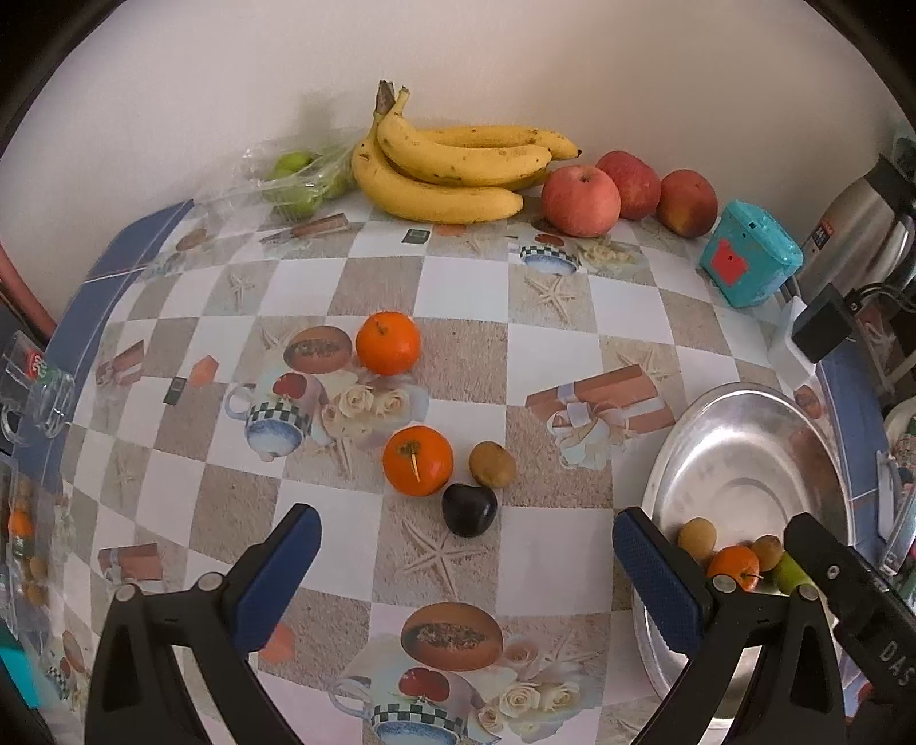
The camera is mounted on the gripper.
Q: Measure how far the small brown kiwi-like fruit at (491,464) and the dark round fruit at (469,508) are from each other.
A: about 1.0 inches
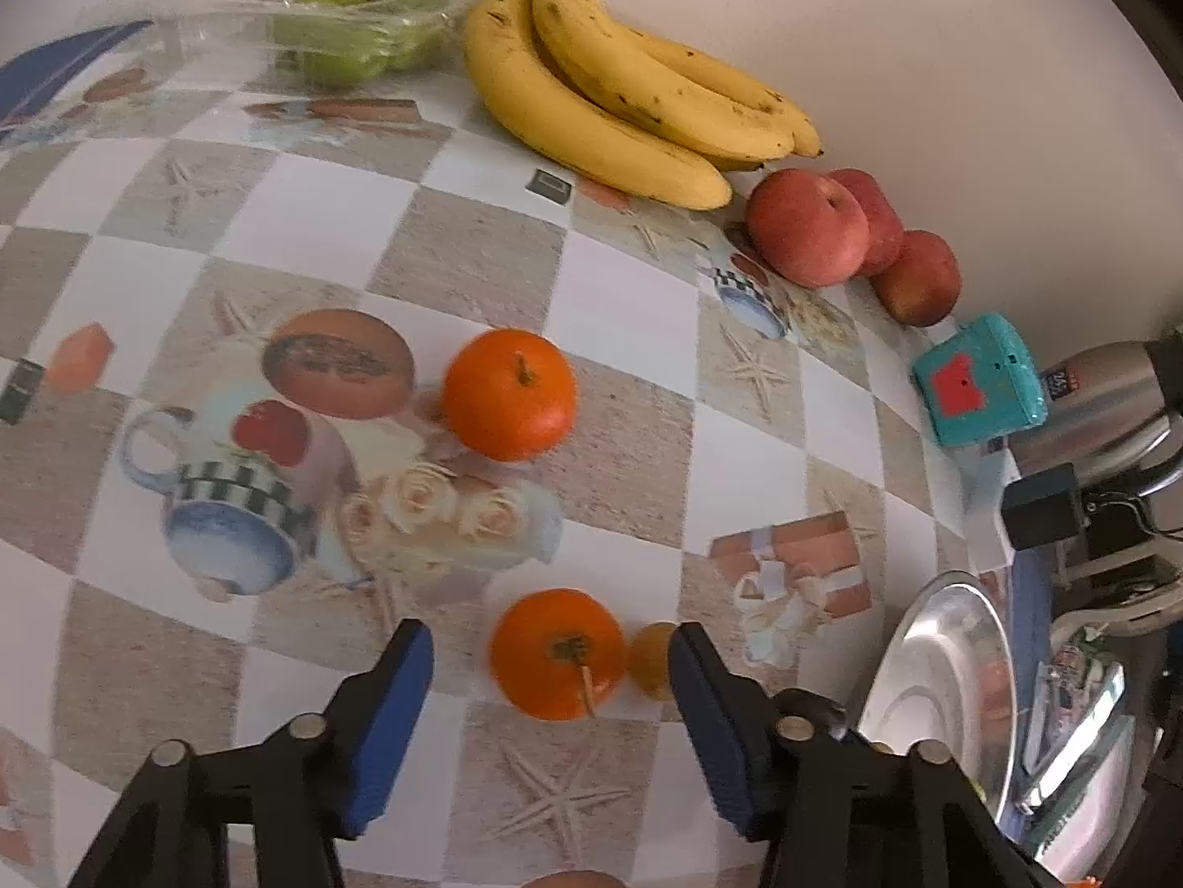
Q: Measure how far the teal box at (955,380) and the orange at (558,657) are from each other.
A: about 13.2 inches
